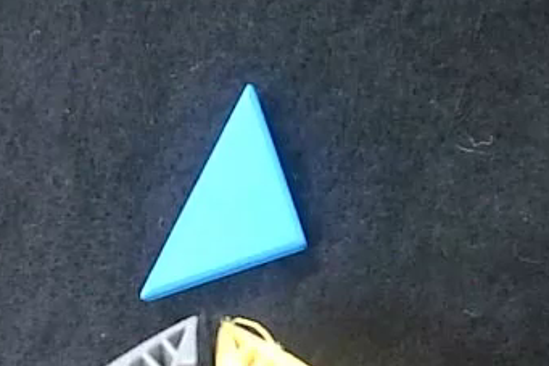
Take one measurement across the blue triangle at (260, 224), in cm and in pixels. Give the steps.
Real size: about 2.5 cm
Edge pixels: (190, 189), (305, 247)
Apparent size = sqrt((305 - 190)^2 + (247 - 189)^2) = 129 px
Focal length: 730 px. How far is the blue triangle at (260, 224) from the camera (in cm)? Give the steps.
Depth = focal length * real size / apparent size = 730 * 2.5 / 129 = 14.1 cm
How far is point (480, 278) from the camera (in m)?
0.14
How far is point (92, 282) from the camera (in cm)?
15.0
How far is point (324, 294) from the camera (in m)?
0.14
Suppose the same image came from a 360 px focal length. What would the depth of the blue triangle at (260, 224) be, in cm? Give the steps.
Depth = focal length * real size / apparent size = 360 * 2.5 / 129 = 7.0 cm
